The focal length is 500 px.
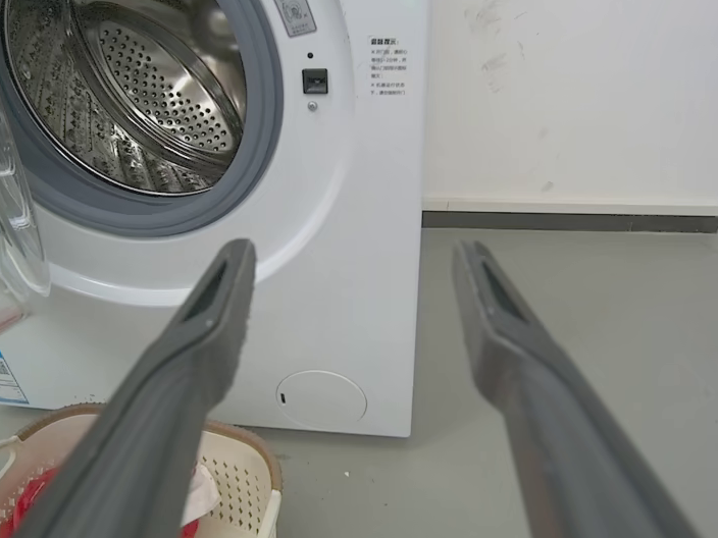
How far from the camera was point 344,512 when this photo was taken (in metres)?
0.63

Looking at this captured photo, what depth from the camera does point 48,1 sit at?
0.71m

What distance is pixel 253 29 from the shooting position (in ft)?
1.36

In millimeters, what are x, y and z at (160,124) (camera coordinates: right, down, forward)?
(-357, -258, 874)

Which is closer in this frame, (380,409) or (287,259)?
(287,259)

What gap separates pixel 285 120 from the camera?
0.46m

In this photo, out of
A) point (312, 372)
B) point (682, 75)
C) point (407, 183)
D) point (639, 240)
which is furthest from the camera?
point (639, 240)

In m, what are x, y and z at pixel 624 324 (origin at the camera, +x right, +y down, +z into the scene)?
(0.452, 0.094, 0.887)

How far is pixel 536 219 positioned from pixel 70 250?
35.94 inches

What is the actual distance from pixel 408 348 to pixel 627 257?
68.6 centimetres

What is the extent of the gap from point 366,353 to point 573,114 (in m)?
0.70

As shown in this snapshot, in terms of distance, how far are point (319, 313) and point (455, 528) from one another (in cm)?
30.0

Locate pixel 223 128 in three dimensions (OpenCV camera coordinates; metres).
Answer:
(-0.240, -0.247, 0.867)

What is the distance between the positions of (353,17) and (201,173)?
0.57m

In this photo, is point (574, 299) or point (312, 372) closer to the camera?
point (312, 372)

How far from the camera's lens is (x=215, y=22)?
29.99 inches

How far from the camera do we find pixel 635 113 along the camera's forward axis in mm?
981

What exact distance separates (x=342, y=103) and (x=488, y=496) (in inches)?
19.75

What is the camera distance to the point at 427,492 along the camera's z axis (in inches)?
25.57

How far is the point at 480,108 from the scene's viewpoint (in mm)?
1002

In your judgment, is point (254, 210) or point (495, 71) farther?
point (495, 71)

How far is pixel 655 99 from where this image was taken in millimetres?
964

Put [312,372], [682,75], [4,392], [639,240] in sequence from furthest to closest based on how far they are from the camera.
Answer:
[639,240] → [682,75] → [4,392] → [312,372]
